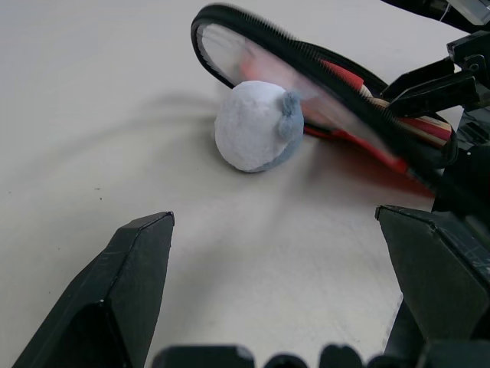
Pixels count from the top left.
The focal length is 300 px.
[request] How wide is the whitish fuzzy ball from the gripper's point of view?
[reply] About 6.2 cm.
